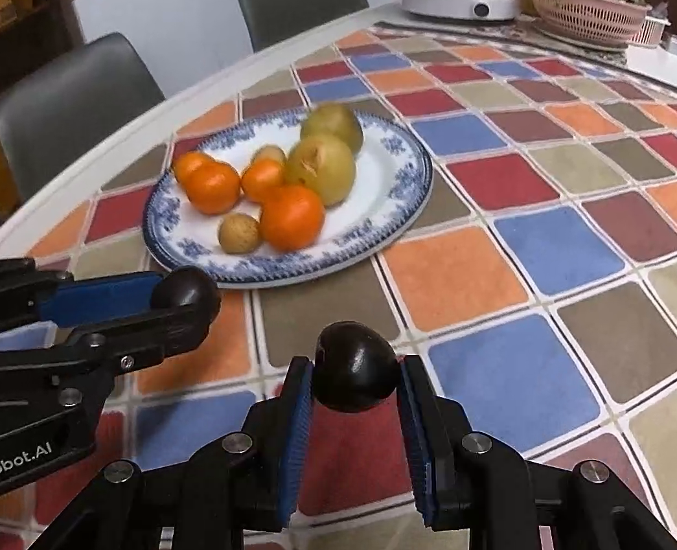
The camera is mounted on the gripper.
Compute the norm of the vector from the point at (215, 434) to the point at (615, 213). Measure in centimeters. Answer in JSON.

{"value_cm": 29.2}

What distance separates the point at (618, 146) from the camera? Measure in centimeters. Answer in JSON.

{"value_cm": 29.5}

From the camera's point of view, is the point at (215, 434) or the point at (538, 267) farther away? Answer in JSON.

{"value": "point at (538, 267)"}

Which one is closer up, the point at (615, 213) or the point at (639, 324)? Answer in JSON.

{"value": "point at (639, 324)"}

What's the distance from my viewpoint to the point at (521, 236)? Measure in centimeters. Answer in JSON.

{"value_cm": 23.3}

